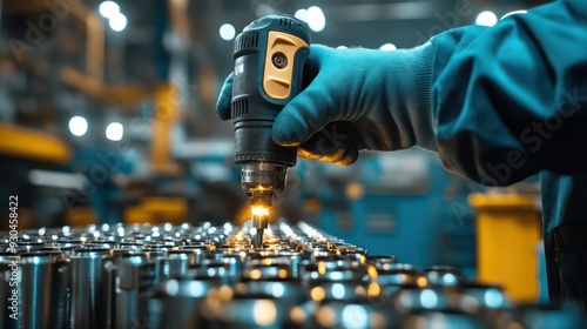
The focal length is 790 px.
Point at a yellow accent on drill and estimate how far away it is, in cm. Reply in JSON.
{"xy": [281, 74], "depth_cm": 77.4}
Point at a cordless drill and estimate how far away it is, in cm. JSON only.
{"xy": [261, 107], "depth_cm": 77.3}
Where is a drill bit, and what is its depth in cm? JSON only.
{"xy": [260, 223], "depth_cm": 81.5}
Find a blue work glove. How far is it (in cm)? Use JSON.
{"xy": [355, 105], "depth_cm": 80.6}
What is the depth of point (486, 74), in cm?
64.9
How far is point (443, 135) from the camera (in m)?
0.679
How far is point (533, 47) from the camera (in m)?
0.657
